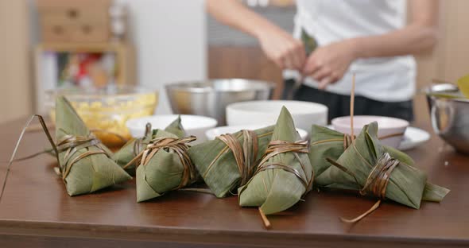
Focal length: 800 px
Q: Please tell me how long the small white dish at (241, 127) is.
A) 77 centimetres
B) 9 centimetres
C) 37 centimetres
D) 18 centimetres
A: D)
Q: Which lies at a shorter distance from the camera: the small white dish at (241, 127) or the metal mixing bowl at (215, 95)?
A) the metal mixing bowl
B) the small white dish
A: B)
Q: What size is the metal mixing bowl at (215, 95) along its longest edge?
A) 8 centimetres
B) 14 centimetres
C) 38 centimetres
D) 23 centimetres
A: D)
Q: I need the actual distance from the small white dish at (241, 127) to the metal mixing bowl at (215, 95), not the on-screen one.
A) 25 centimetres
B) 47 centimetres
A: A)
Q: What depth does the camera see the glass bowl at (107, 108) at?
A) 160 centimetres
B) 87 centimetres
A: A)
